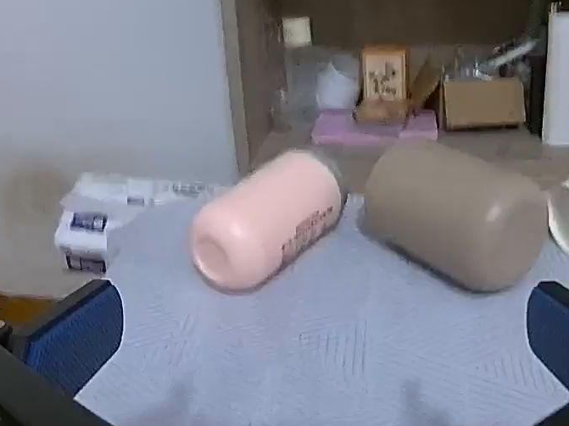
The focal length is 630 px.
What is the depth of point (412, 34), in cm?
100.9
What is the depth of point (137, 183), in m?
1.063
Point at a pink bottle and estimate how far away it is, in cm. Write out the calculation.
Position in the image: (247, 233)
Edge pixels: (238, 184), (294, 258)
Span in pixels = √((294 − 238)² + (258 − 184)²) = 93 px
Actual span ≈ 5.9 cm
Depth = focal length × actual span / span in pixels = 630 × 5.9 / 93 = 40.0 cm
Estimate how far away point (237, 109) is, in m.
0.807
